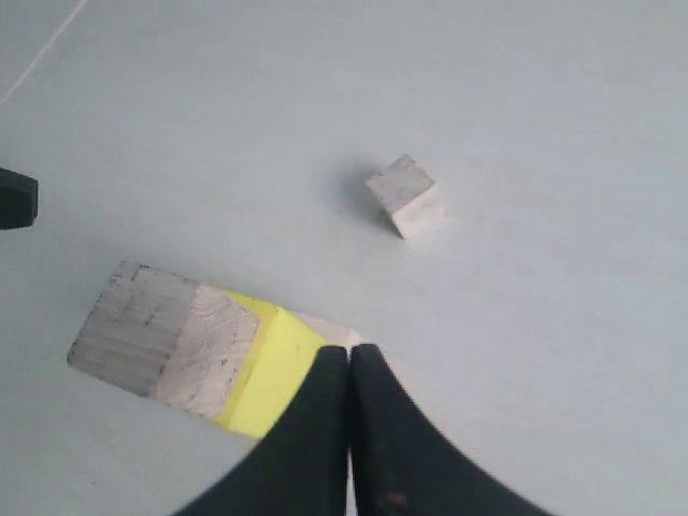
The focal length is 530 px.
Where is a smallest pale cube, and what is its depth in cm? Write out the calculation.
Location: (406, 192)
Edges: (389, 166), (429, 224)
Size in the image = sqrt((429 - 389)**2 + (224 - 166)**2) = 70 px
Physical size ~ 5.4 cm
Distance from the camera = focal length * physical size / size in the image = 530 * 5.4 / 70 = 40.9 cm
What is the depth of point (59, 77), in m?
0.719
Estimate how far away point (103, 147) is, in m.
0.608
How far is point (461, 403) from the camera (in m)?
0.338
